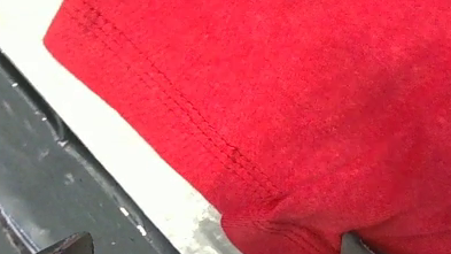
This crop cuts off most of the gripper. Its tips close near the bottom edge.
Operator: Relative to where the hand is now, is the red cloth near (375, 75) left or right?
Robot: Right.
Operator: Measured only along the gripper's pointing direction, how far away from the fingertips is the red cloth? Roughly is fine.
Robot: 1 inch.
